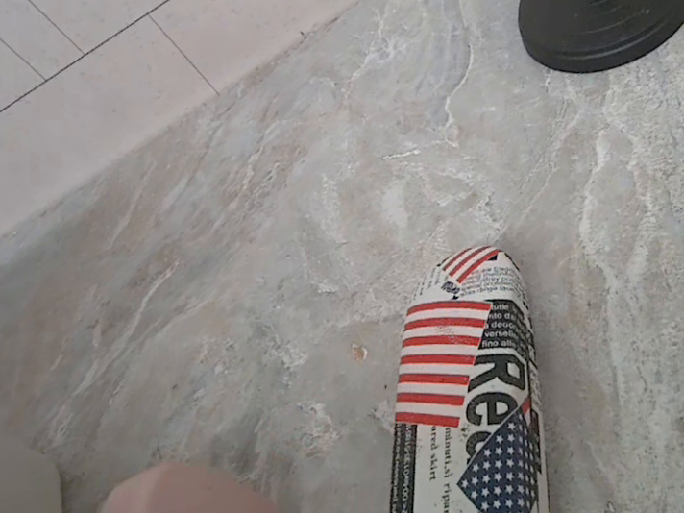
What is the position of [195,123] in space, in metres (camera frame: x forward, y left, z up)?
(0.572, 0.115, 0.105)

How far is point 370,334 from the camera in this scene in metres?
0.36

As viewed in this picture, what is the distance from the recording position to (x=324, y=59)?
0.52m

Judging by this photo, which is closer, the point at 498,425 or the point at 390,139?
the point at 498,425

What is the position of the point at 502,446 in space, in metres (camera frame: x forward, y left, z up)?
(0.242, -0.061, -0.065)

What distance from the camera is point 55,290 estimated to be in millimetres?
549

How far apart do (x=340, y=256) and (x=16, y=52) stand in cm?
33.4

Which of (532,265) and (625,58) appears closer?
(532,265)

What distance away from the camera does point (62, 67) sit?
1.895ft

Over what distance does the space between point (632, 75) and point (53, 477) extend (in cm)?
39.2

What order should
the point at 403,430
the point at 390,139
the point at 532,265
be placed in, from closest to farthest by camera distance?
the point at 403,430 → the point at 532,265 → the point at 390,139

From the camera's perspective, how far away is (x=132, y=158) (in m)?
0.59

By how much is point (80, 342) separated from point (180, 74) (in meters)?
0.22

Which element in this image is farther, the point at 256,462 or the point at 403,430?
the point at 256,462

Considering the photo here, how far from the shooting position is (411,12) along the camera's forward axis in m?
0.49

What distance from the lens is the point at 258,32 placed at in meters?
0.58

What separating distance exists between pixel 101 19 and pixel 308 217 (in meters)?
0.26

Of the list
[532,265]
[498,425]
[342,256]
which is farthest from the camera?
[342,256]

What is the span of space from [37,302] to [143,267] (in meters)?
0.10

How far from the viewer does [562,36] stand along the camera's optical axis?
36.3 cm

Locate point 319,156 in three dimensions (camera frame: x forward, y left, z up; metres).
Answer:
(0.459, 0.012, 0.066)

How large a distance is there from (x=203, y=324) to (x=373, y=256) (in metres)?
0.12

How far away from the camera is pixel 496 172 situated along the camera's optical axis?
14.24 inches
